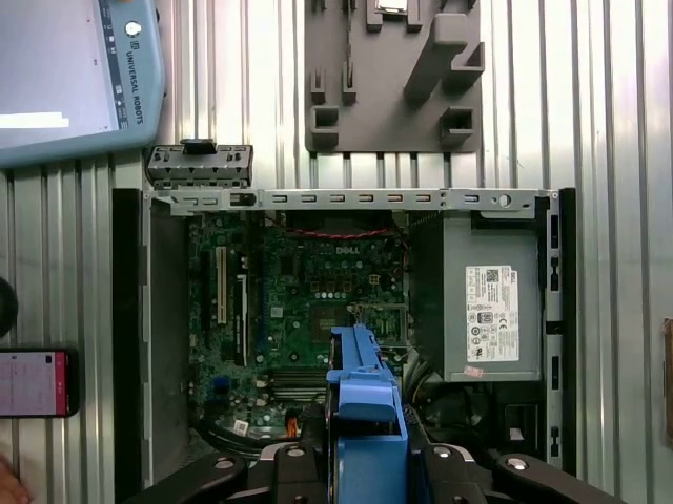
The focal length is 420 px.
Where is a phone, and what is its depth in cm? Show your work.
Pixel: (38, 378)
Opposite edges: (39, 349), (39, 417)
Size in pixels = 417 - 349 = 68 px
Actual size ~ 7.8 cm
Depth = focal length * actual size / size in pixels = 420 * 7.8 / 68 = 48.2 cm
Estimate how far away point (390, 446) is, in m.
0.127
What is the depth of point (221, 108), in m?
0.487
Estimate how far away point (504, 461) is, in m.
0.106
